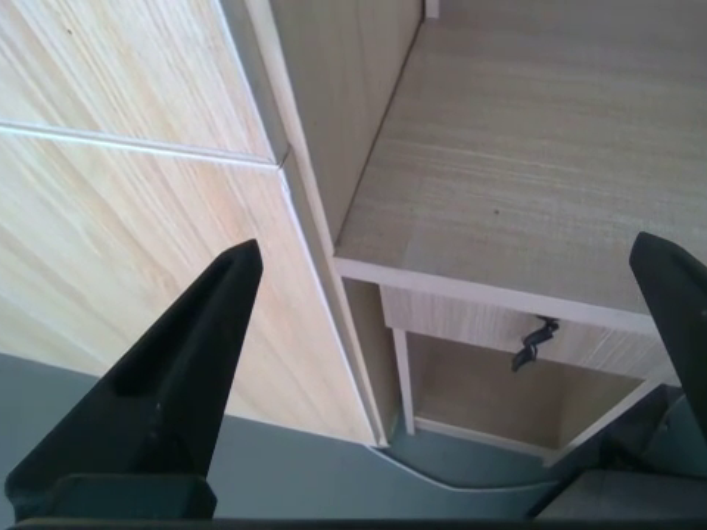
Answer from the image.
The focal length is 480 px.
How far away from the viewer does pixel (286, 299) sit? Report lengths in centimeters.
40.5

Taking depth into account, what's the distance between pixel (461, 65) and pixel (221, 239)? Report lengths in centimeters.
28.3

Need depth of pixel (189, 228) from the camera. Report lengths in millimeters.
346

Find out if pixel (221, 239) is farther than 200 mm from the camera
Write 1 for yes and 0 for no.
1

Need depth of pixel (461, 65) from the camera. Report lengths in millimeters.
455

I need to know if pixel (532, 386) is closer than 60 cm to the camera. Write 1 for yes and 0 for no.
0

